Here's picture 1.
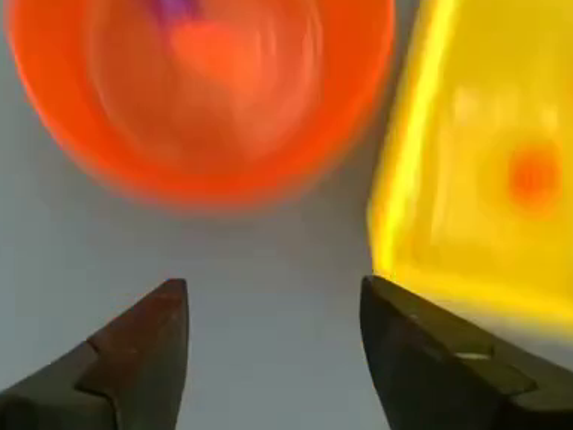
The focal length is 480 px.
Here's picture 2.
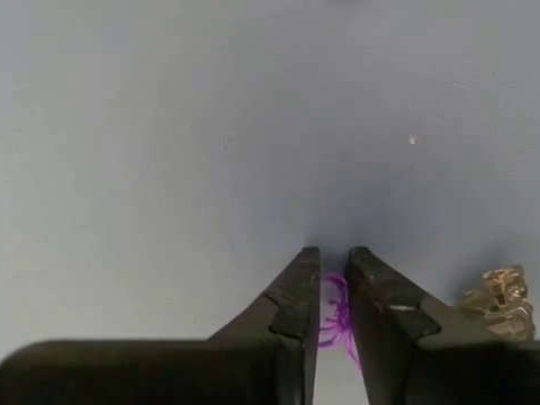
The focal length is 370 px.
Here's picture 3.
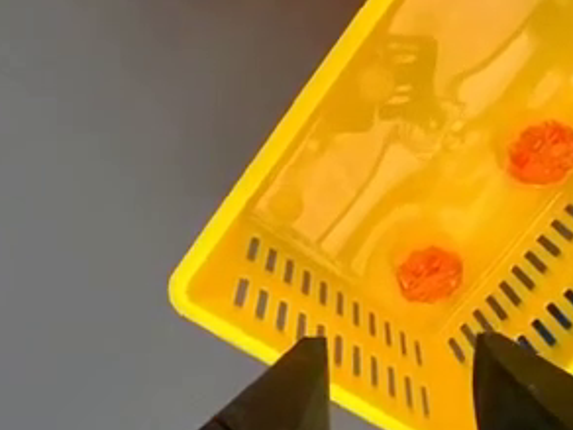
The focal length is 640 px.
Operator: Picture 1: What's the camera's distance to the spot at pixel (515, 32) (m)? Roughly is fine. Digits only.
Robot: 0.21
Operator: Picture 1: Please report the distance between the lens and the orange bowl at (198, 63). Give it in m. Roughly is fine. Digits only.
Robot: 0.19
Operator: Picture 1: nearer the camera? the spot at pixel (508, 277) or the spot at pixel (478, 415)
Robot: spot at pixel (478, 415)
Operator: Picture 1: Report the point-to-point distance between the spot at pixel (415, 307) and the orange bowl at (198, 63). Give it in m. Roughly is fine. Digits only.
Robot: 0.14
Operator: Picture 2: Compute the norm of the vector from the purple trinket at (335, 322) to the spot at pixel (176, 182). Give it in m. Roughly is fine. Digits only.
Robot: 0.06
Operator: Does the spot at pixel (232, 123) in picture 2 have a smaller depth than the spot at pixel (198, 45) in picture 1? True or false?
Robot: True
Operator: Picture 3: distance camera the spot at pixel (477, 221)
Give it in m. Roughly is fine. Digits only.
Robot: 0.22
